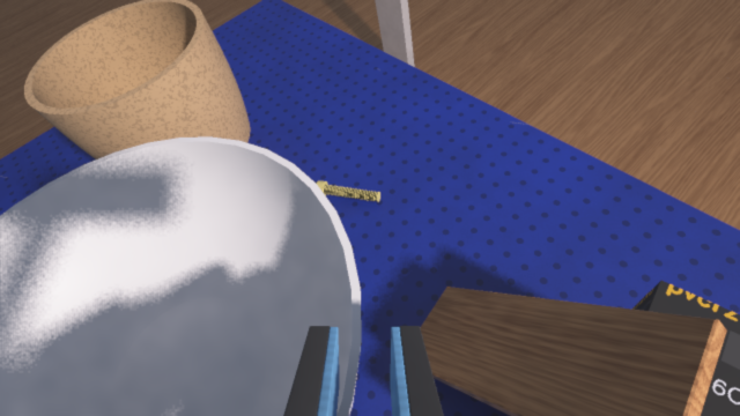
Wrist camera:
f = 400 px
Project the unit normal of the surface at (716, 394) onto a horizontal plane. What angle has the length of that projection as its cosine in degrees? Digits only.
90

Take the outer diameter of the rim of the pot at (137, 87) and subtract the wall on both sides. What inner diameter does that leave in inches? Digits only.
3.8

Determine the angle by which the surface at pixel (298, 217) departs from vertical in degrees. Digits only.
27

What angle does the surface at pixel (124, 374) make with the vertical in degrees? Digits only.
90

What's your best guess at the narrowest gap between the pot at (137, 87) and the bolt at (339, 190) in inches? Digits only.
2.7

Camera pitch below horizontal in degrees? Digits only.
54

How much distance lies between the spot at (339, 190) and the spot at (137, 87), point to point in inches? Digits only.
4.6

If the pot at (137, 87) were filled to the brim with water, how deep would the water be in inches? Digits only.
3.0

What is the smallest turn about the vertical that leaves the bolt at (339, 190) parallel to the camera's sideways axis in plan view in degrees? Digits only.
17

